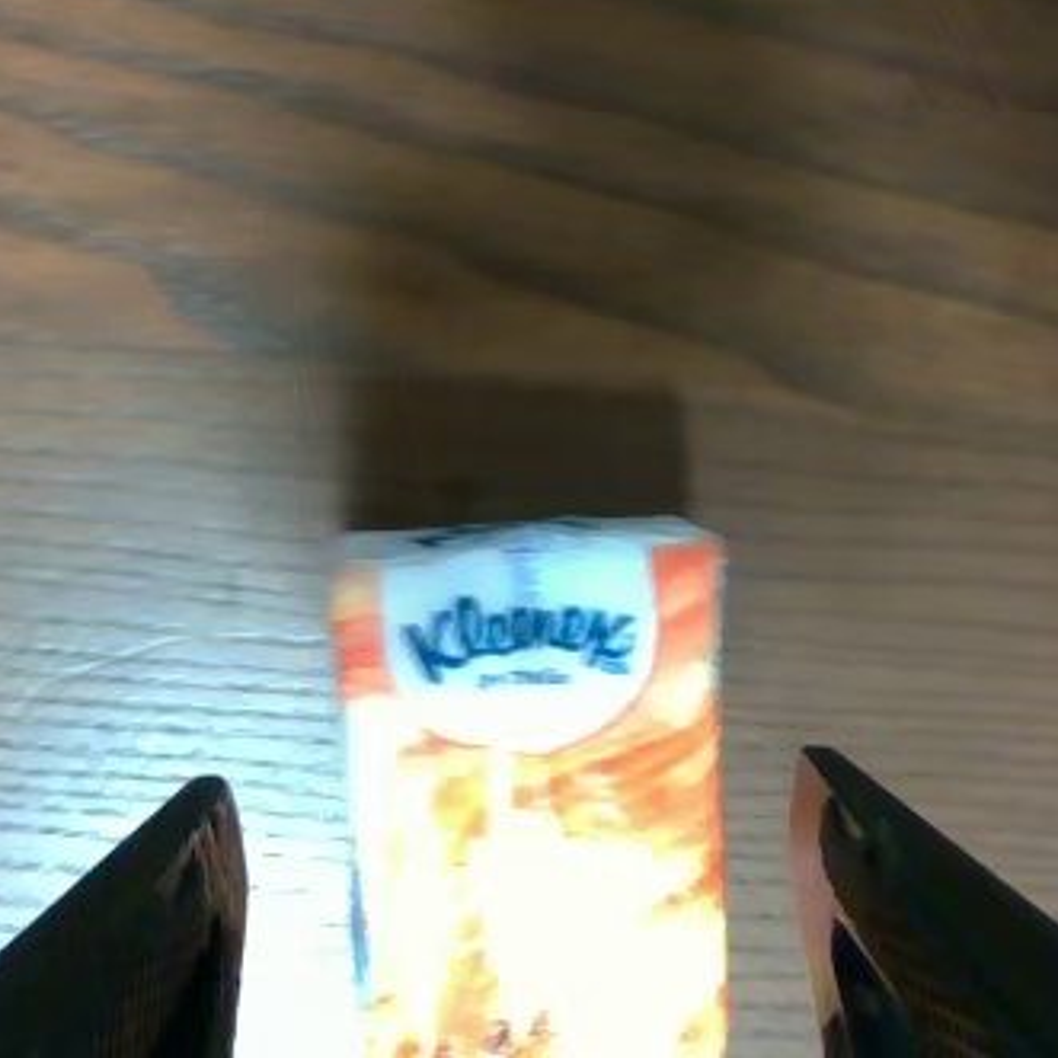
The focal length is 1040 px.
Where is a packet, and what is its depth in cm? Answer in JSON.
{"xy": [522, 628], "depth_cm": 12.3}
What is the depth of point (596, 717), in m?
0.124
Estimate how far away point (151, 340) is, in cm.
15.5
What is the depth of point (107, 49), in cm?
15.1
